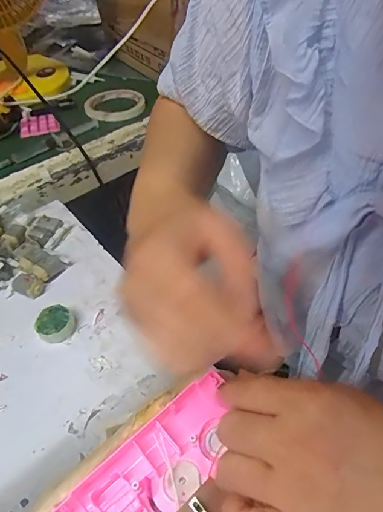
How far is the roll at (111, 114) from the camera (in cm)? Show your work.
Edge pixels: (84, 108), (145, 101)
Real size ≈ 10.6 cm
Size in the image = √((145 - 84)² + (108 - 101)²) = 61 px
Focal length ≈ 380 px
Distance from the camera = focal length · real size / size in the image = 380 · 10.6 / 61 = 66.0 cm
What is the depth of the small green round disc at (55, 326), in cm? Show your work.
Edge pixels: (34, 323), (77, 323)
Real size ≈ 4.0 cm
Size in the image = 77 - 34 = 43 px
Distance from the camera = focal length · real size / size in the image = 380 · 4.0 / 43 = 35.3 cm
